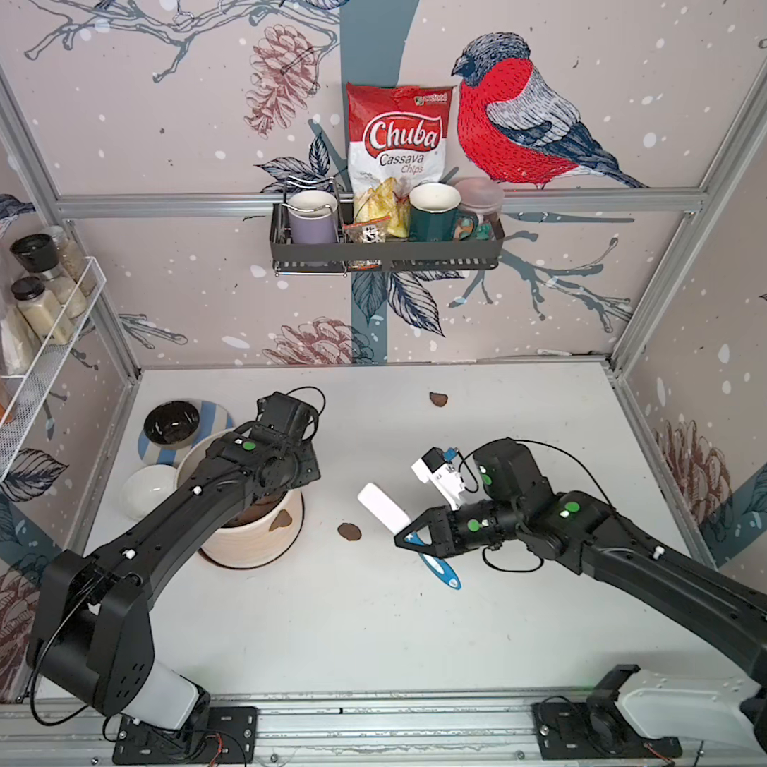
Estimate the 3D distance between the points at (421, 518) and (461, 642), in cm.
27.3
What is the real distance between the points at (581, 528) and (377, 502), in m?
0.288
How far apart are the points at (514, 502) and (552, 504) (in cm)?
4.5
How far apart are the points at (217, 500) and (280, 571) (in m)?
0.413
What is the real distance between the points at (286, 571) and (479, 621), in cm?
34.0
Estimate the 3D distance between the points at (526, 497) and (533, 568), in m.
0.112
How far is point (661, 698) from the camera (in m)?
0.578
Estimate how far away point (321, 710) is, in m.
0.778
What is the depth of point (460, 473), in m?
0.714
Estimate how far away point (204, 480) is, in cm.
55.8
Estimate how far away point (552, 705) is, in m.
0.768
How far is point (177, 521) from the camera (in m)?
0.505
